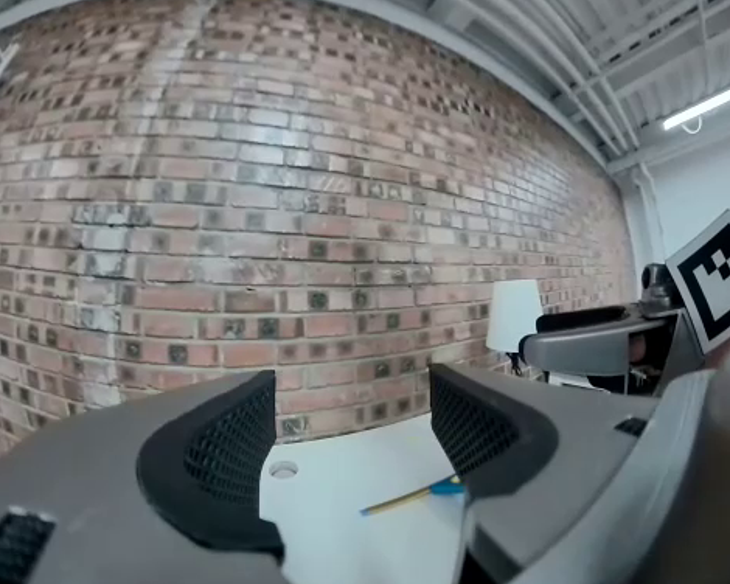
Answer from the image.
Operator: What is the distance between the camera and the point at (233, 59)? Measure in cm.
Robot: 43.3 centimeters
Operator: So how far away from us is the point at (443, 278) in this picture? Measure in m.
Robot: 0.704 meters
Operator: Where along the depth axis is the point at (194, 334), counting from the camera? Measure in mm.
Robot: 441 millimeters
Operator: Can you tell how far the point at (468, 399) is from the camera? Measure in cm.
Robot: 7.3 centimeters
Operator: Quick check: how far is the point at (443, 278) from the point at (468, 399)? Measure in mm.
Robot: 668 millimeters
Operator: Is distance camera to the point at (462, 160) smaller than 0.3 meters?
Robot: Nope
